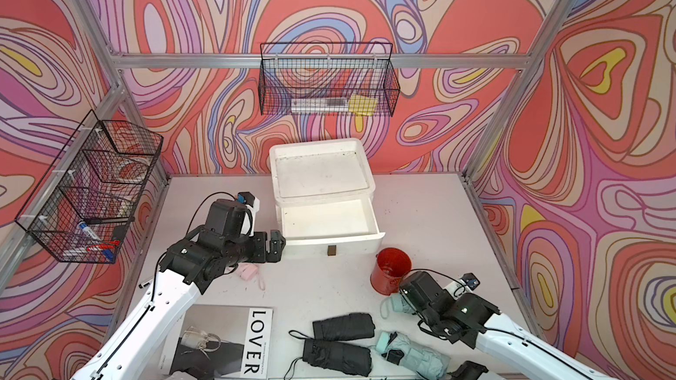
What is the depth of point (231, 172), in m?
1.251
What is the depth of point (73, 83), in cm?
78.5
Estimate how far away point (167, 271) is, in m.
0.485
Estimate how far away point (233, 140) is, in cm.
115.3
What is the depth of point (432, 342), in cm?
84.6
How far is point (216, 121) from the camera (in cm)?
109.1
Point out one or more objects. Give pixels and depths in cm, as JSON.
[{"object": "clear box in basket", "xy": [322, 104], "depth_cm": 82.8}, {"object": "LOVER magazine", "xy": [233, 341], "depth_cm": 80.6}, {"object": "yellow sponge in basket", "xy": [358, 103], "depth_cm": 92.6}]
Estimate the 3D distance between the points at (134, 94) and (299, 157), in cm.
56.1
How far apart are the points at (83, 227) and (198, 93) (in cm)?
51.9
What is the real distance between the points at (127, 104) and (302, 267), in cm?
74.4
